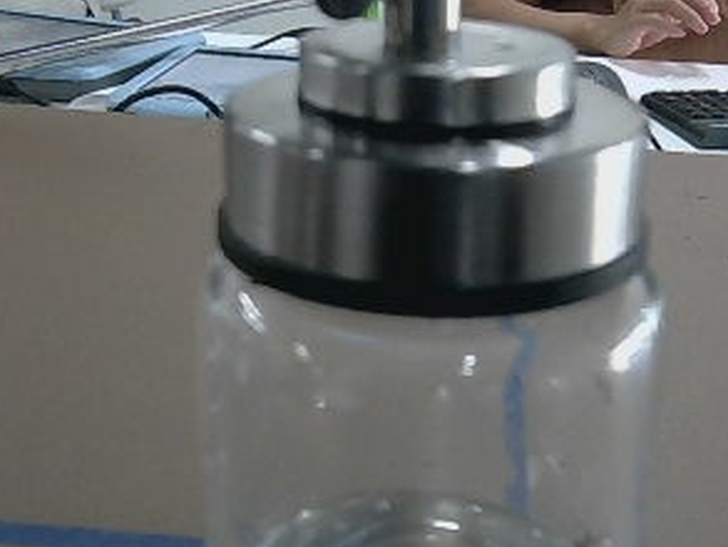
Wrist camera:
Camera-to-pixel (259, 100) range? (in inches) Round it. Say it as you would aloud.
Five inches
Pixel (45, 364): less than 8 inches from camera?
Nope
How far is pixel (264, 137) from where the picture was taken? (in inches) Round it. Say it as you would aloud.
Five inches
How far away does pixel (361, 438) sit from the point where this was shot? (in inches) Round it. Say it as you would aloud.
Five inches
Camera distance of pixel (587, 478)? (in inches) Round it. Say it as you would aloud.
Five inches
